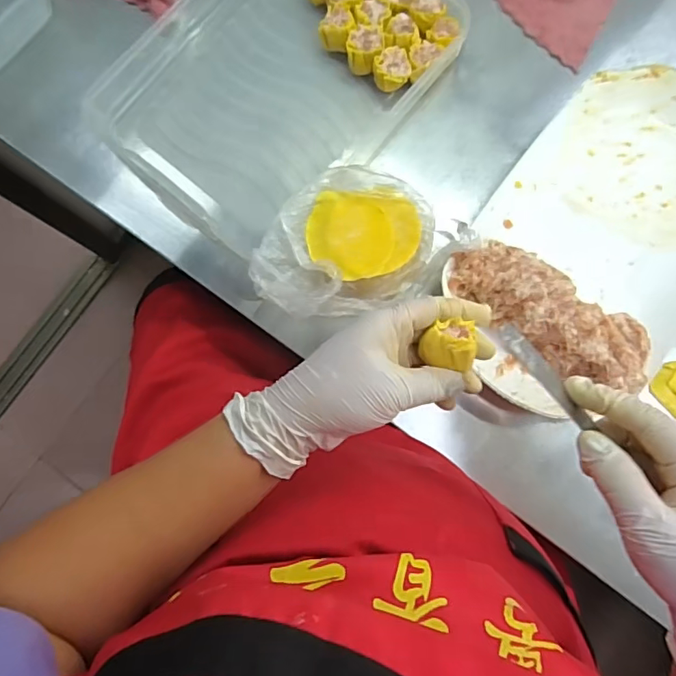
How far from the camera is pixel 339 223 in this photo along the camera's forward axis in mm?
435

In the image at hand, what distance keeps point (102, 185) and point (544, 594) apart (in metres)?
0.498

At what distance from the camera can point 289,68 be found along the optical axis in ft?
1.691

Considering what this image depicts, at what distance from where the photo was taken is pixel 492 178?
0.493 m

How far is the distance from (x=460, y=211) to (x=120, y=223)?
322 millimetres

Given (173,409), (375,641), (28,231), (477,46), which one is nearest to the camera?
(375,641)

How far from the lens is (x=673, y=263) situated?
0.474 metres

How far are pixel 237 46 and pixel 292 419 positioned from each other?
41.2cm

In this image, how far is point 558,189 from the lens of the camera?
49.0cm

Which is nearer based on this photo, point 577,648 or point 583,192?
point 577,648

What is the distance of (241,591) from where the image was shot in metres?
0.220

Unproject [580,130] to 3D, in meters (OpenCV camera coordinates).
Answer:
(0.236, -0.202, 0.500)

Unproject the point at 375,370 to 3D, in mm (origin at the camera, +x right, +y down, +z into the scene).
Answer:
(22, 19, 292)

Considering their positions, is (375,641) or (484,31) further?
(484,31)

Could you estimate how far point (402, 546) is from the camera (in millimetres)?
298

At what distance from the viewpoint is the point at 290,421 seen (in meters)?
0.290

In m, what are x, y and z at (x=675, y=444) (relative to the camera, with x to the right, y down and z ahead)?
(0.170, 0.054, 0.258)

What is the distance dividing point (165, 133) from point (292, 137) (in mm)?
123

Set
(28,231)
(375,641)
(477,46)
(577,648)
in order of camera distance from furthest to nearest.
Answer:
1. (28,231)
2. (477,46)
3. (577,648)
4. (375,641)

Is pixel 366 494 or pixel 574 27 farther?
pixel 574 27

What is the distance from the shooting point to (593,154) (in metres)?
0.497

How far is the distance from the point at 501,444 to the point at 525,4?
1.444 ft

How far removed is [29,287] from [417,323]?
1.326 m
